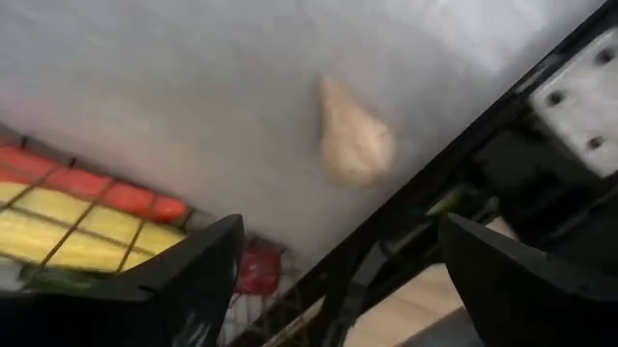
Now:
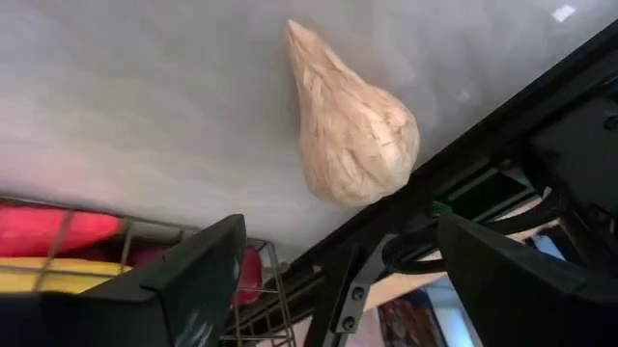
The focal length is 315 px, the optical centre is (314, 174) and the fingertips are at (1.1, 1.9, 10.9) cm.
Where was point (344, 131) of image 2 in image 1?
[349, 133]
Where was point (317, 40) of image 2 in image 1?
[338, 88]
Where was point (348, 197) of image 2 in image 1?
[350, 172]
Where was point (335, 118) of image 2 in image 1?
[345, 127]
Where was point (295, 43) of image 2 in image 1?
[326, 90]
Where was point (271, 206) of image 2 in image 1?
[297, 211]
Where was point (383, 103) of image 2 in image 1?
[373, 122]
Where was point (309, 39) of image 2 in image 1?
[334, 87]
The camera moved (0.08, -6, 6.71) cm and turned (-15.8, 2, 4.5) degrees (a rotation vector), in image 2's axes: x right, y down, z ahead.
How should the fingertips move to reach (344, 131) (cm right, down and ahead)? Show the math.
Same point in image 1: (349, 133)
Lens distortion: small
Without the rotation = (349, 133) rotated by (15.8, -2, -4.5) degrees = (333, 37)
Shift in y = 37 − 131 = -94 px
Pixels from centre = 37 − 174 = -137 px
Depth = (focal length × move down − pixels from centre × move ahead) / shift = (315 × (-6) − (-137) × 6.71) / (-94) = (-1890 − (-919.27)) / (-94) = -970.73 / (-94) = 10.3 cm
Right of the camera = (x − centre x) × depth / focal length = (344 − 314) × 10.3 / 315 = 1.0 cm
Down from the camera = (y − centre y) × depth / focal length = (131 − 174) × 10.3 / 315 = -1.4 cm
Offset = (right, down, depth) − fingertips = (1.0, -1.4, 10.3) − (1.1, 1.9, 10.9) = (-0.1, -3.3, -0.6) cm
Would the fingertips close on that exact spot? no
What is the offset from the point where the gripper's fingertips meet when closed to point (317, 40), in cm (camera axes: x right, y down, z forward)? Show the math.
Same point in image 1: (338, 88)
Lens distortion: small
Without the rotation = (338, 88) rotated by (15.8, -2, -4.5) degrees = (318, -17)
Shift in y = -17 − 40 = -57 px
Pixels from centre = -17 − 174 = -191 px
Depth = (focal length × move down − pixels from centre × move ahead) / shift = (315 × (-6) − (-191) × 6.71) / (-57) = (-1890 − (-1281.61)) / (-57) = -608.39 / (-57) = 10.7 cm
Right of the camera = (x − centre x) × depth / focal length = (317 − 314) × 10.7 / 315 = 0.1 cm
Down from the camera = (y − centre y) × depth / focal length = (40 − 174) × 10.7 / 315 = -4.6 cm
Offset = (right, down, depth) − fingertips = (0.1, -4.6, 10.7) − (1.1, 1.9, 10.9) = (-1.0, -6.5, -0.2) cm
Would the fingertips close on that exact spot? no
